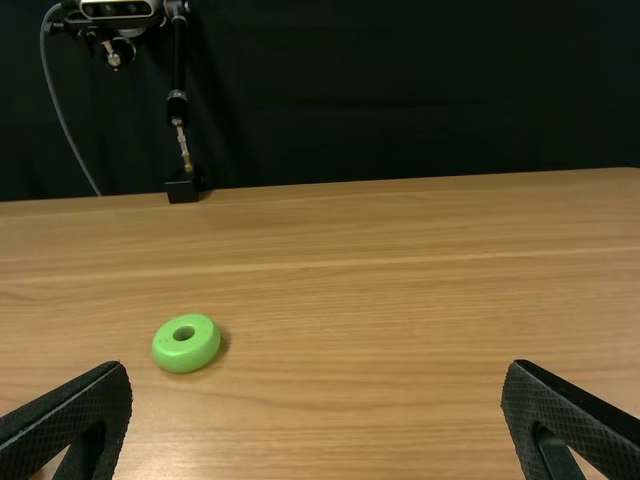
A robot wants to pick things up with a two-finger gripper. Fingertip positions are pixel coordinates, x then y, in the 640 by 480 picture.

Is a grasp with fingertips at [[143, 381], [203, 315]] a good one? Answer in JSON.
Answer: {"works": true}

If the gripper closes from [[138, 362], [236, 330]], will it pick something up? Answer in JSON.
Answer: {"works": true}

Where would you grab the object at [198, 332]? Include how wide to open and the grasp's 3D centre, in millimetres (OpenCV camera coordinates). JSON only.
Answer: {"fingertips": [[142, 366], [232, 332]], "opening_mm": 75, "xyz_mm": [-102, 88, 319]}

